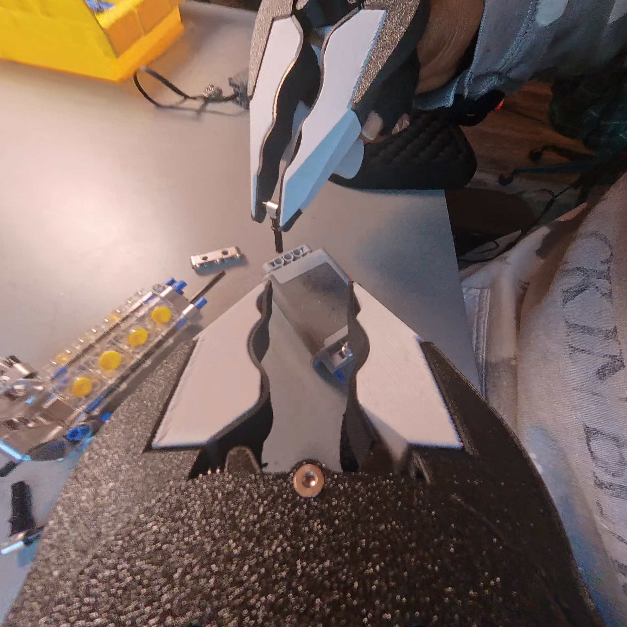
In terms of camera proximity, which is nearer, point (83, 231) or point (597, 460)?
point (597, 460)

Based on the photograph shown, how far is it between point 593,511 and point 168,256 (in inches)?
12.45

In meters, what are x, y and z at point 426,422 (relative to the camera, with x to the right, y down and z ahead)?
(0.029, 0.028, 0.067)

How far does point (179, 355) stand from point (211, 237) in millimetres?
166

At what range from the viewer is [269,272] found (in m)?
0.184

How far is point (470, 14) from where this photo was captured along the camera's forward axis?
0.153 metres

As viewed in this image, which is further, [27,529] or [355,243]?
[355,243]

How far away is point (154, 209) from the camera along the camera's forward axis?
234mm

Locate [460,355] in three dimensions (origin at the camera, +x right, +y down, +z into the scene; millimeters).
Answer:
(112, 32, 201)

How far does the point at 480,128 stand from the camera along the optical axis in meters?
1.670

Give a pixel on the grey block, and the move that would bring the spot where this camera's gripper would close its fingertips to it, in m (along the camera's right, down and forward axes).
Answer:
(307, 295), offset (-0.004, 0.002, 0.021)

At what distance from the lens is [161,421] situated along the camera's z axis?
0.219 feet

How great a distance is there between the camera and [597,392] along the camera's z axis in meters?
0.148

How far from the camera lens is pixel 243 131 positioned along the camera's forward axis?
0.296 m

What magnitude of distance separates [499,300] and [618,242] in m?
0.071

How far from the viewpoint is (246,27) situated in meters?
0.411

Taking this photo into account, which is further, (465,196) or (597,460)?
(465,196)

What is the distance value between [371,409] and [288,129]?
0.159 m
